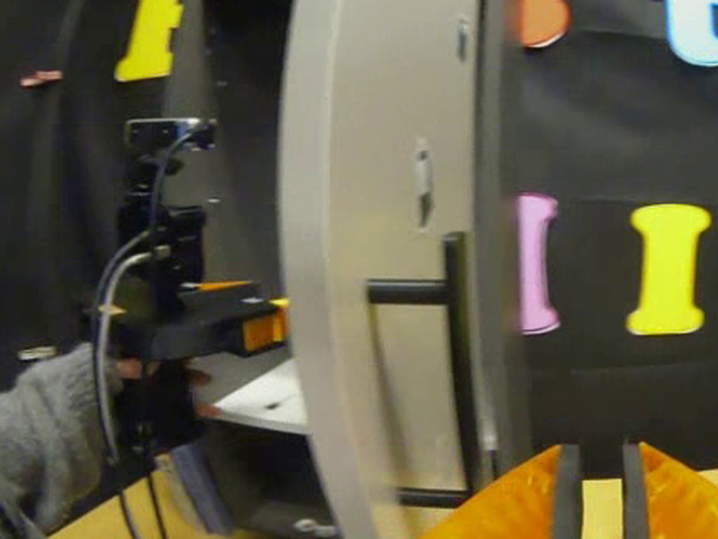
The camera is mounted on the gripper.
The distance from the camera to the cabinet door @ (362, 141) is 17.5 cm.
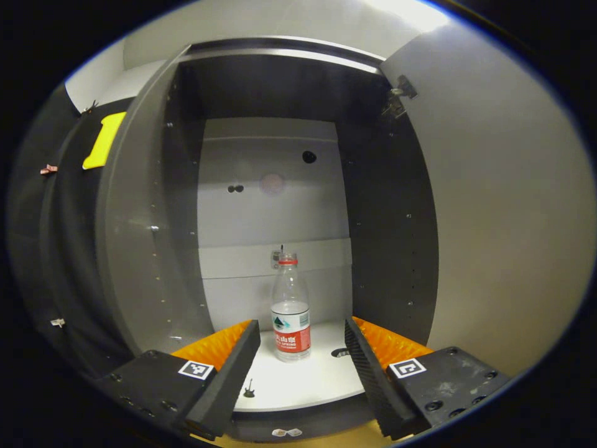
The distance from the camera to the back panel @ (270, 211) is 44.8 cm.
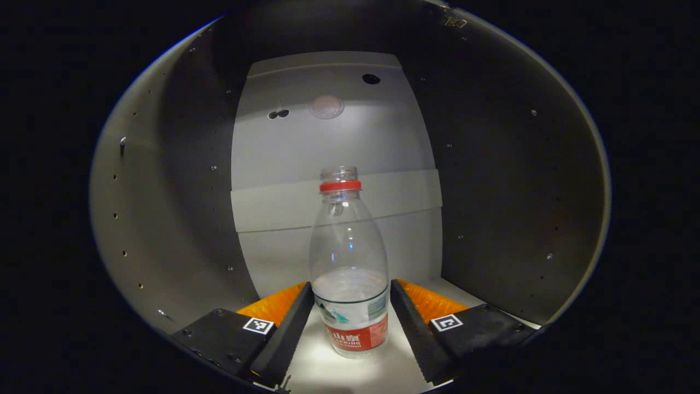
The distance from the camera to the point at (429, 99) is 24.4 cm.
